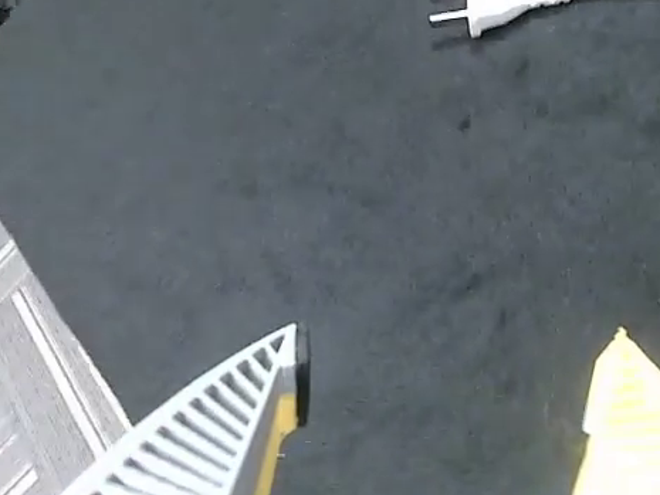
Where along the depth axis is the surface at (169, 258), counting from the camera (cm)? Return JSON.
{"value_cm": 27.0}
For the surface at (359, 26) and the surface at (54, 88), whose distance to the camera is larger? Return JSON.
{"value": "surface at (54, 88)"}
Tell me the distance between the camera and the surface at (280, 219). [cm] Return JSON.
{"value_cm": 25.5}
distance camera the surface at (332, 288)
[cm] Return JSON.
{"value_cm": 24.0}
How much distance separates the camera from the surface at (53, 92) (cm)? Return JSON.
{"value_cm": 32.0}
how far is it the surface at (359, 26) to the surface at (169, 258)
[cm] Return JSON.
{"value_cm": 12.4}
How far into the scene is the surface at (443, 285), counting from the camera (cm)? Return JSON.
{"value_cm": 22.4}
